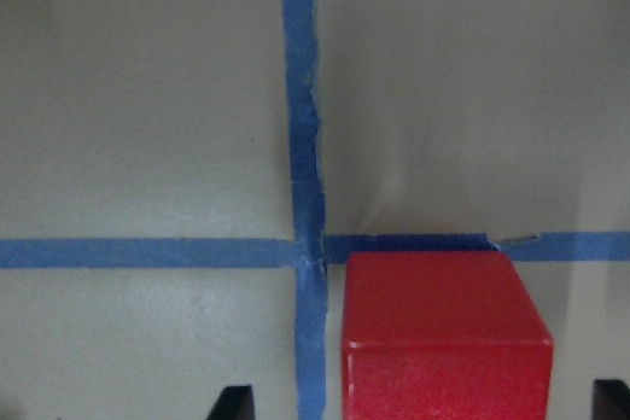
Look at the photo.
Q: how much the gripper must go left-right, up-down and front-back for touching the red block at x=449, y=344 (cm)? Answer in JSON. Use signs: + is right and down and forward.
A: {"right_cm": 0, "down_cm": -3, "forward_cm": -3}
